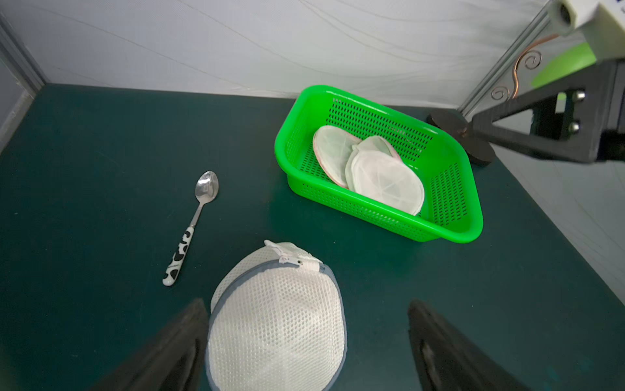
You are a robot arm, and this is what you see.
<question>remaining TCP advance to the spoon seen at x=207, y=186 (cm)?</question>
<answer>About 27.2 cm, forward only.</answer>
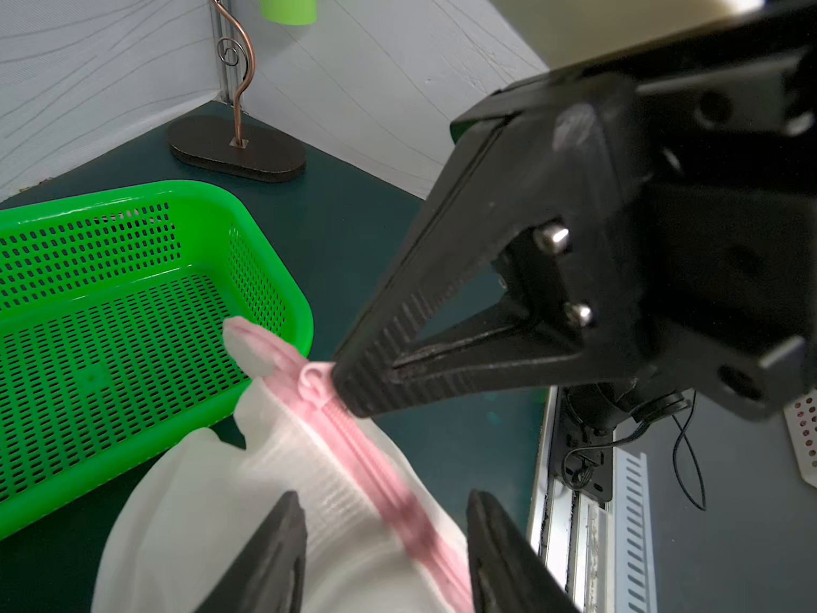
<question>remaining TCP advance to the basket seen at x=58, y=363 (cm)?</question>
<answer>About 22.4 cm, forward only.</answer>
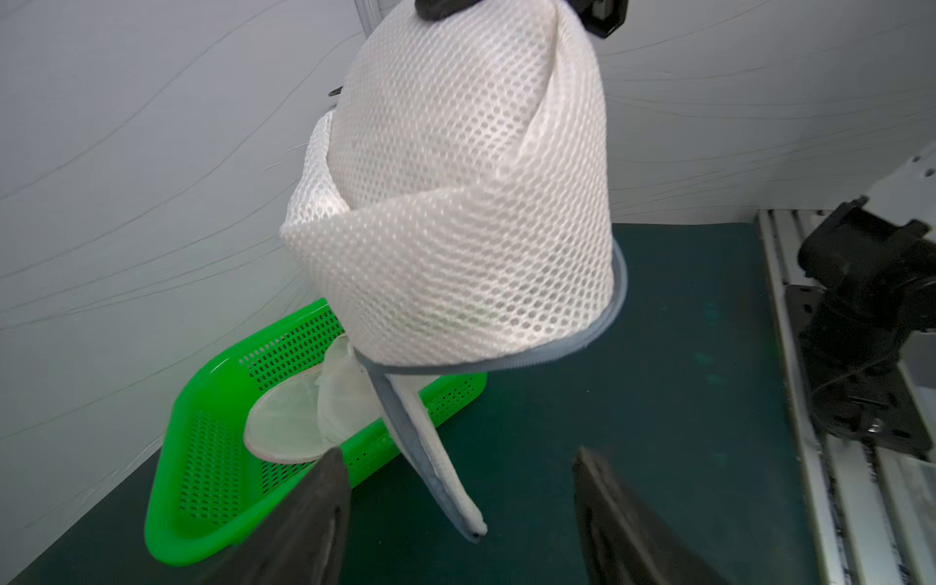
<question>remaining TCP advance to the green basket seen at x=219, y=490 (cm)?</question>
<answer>About 15.6 cm, forward only.</answer>
